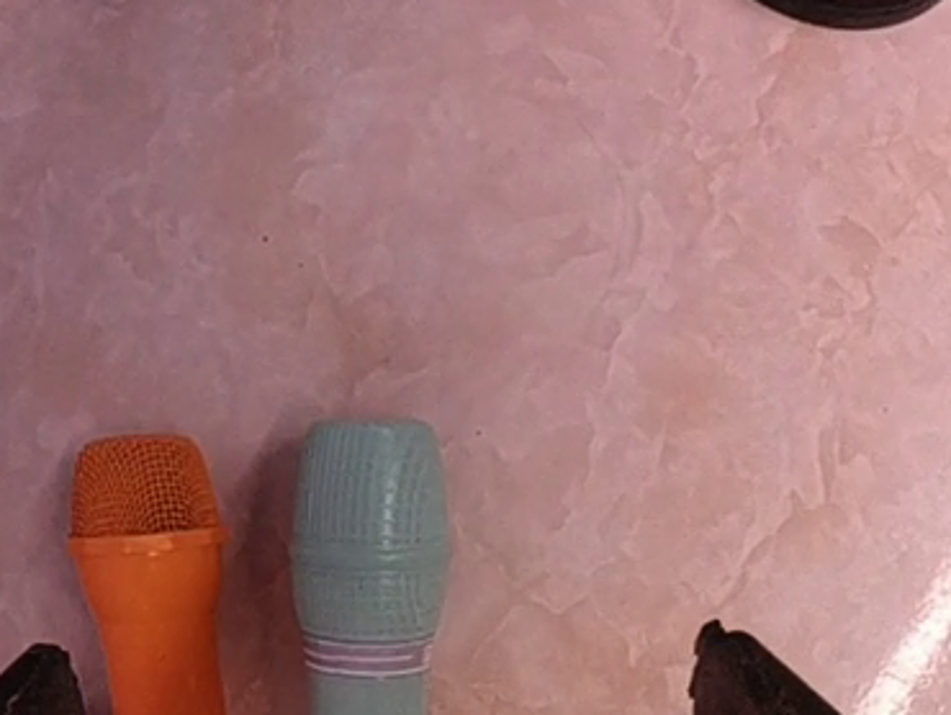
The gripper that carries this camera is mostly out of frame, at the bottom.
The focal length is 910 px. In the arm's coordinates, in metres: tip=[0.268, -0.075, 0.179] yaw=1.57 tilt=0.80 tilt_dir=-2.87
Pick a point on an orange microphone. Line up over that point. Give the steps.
Orange microphone: at (158, 654)
Where the gripper would land: (543, 579)
Gap right in the picture ~ -0.106 m
Gap up in the picture ~ -0.020 m
Picture right, in the arm's axes = (cos(yaw), sin(yaw)) = (cos(1.57), sin(1.57)) = (0.001, 1.000)
Picture up, in the arm's axes = (-sin(yaw), cos(yaw)) = (-1.000, 0.001)
Move = gap right * picture right + gap up * picture up = -0.106 * (0.001, 1.000) + (-0.020) * (-1.000, 0.001) = (0.020, -0.106) m
Target = tip + move = (0.268, -0.075) + (0.020, -0.106) = (0.288, -0.181) m
Distance to move = sqrt(0.020**2 + (-0.106)**2) = 0.108 m
Lined up already (within 0.02 m)? 0.108 >= 0.02, so no
